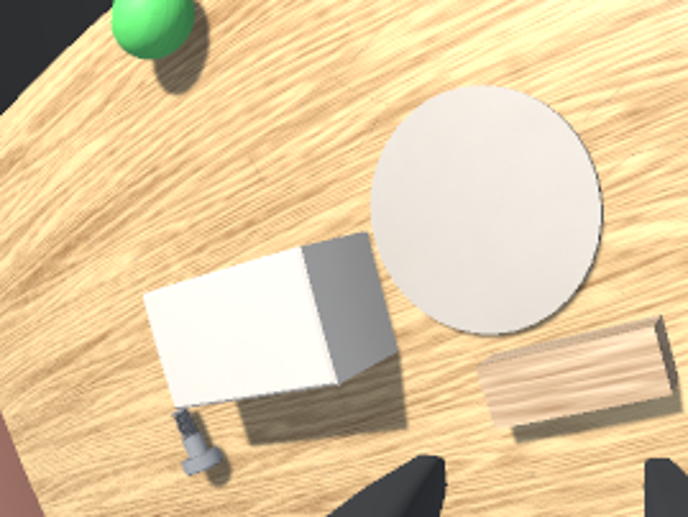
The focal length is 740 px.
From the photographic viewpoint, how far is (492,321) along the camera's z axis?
11.54 inches

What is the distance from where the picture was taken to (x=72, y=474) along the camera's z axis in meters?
0.489

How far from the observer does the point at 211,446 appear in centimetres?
40.2

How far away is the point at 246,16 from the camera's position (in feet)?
1.135

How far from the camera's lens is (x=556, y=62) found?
0.878 feet
